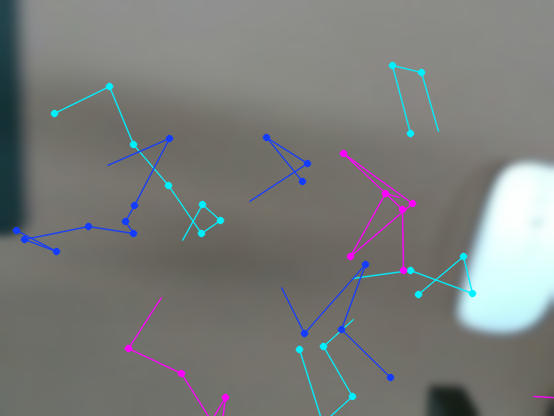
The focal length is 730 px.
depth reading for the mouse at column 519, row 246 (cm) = 45
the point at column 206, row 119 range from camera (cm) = 42
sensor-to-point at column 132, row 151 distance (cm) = 41
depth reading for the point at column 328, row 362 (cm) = 48
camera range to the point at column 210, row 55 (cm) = 40
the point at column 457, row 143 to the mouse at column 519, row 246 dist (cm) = 7
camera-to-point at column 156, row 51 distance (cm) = 40
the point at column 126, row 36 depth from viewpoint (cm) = 39
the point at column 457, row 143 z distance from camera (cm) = 45
